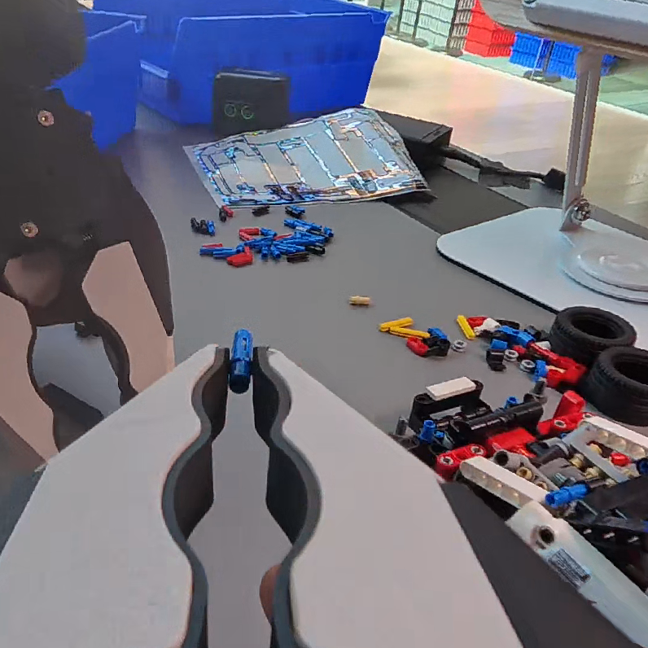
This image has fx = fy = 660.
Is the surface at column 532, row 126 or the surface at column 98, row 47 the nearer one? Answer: Going with the surface at column 98, row 47.
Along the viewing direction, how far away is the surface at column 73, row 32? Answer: I'd estimate 6.9 in.
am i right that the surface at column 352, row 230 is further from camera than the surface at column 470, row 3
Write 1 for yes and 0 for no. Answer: 0
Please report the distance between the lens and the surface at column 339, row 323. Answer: About 16.1 in from the camera.
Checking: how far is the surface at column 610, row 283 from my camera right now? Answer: About 18.9 in from the camera.
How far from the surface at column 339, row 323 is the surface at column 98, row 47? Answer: It's about 13.9 in.
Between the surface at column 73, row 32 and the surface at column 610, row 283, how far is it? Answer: roughly 15.8 in
